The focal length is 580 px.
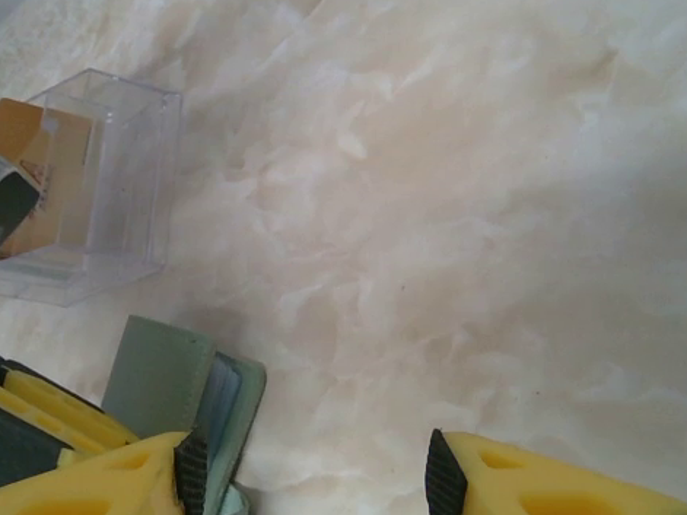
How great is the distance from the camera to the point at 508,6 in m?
0.190

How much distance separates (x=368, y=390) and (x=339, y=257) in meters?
0.049

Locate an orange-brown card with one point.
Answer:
(28, 172)

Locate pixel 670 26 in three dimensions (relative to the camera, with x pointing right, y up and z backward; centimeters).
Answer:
(8.7, 6.1, -15.5)

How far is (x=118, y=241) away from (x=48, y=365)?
0.085 meters

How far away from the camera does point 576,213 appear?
156mm

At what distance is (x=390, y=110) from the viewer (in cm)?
21.0

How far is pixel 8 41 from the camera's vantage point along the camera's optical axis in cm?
60.3

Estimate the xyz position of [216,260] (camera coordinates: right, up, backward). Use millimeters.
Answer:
(-56, -1, -249)

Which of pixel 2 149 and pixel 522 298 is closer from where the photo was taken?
pixel 522 298

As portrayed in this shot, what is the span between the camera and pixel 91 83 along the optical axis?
0.982 feet

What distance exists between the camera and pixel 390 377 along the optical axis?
17.7 cm

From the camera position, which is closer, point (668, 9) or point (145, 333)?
point (668, 9)

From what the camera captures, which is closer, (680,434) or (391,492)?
(680,434)

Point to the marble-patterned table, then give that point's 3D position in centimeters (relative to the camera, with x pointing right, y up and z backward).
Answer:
(502, 150), at (4.8, 3.2, -17.5)

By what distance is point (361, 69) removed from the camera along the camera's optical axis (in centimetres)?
22.6

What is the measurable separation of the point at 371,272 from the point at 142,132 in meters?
0.199

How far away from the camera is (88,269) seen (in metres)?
0.319

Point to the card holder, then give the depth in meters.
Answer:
(159, 375), 0.213 meters

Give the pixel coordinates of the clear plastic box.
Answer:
[101, 172]

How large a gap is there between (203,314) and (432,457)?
0.169 metres
